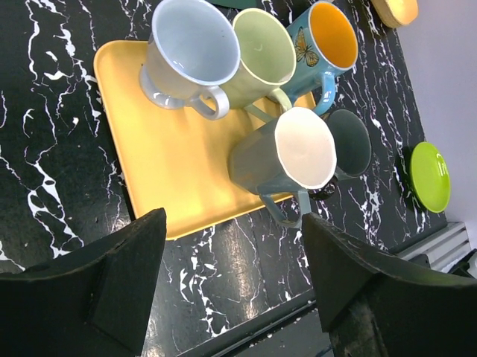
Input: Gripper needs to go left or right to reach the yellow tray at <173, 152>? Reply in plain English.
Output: In the photo, the yellow tray at <173, 152> is found to the left of the gripper.
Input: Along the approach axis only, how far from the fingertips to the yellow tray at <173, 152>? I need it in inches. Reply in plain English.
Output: In the pointing direction, the distance still to close between the jaws and the yellow tray at <173, 152> is 6.2 in.
